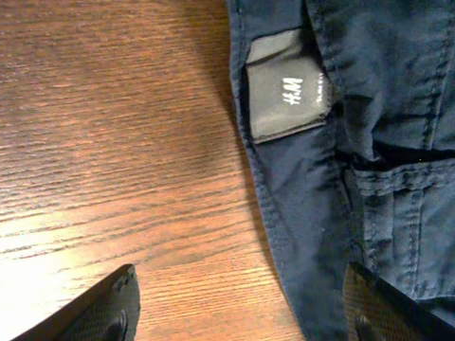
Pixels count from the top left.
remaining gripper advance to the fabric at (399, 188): 4.9 centimetres
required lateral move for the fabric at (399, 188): right
